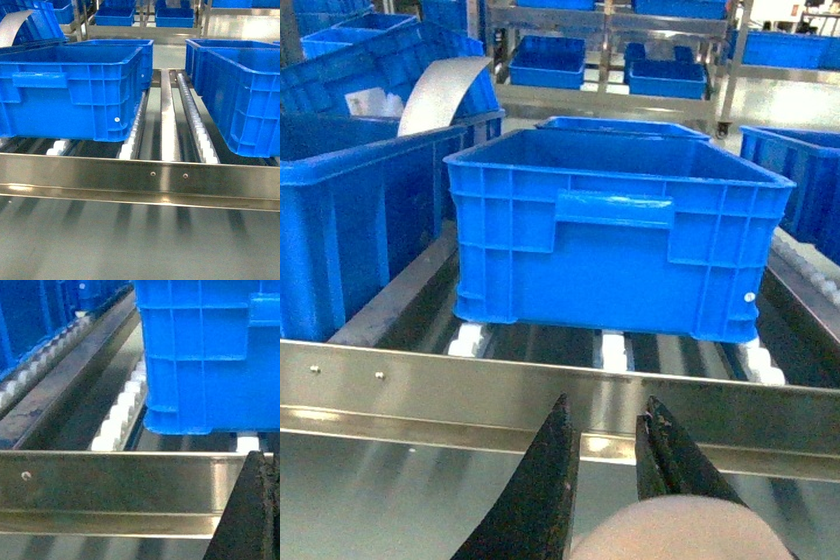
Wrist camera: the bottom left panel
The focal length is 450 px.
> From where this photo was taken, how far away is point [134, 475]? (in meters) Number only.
0.418
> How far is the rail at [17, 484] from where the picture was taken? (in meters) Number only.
0.445
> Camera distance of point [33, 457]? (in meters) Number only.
0.433
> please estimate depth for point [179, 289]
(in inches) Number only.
15.1
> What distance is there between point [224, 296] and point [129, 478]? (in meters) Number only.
0.184
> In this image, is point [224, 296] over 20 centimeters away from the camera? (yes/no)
yes
